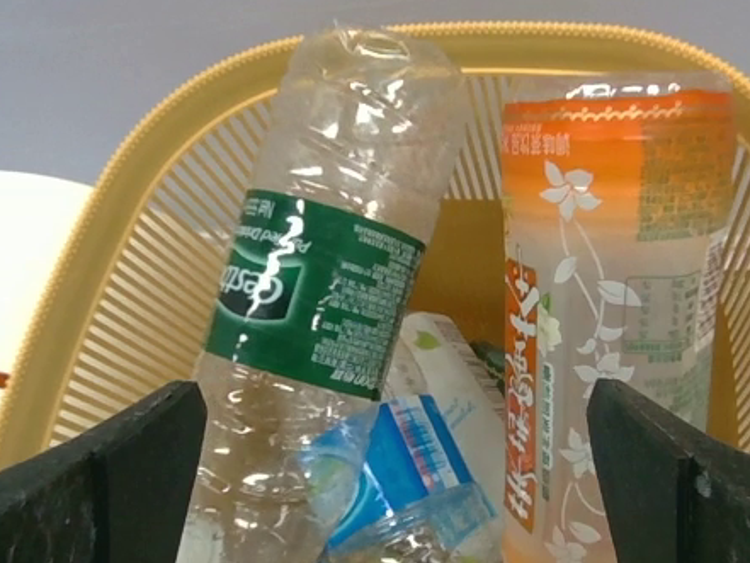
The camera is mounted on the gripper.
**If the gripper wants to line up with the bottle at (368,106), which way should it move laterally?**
left

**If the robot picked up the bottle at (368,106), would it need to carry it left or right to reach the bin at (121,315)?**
left

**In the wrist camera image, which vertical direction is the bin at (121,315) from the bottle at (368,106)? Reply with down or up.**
down

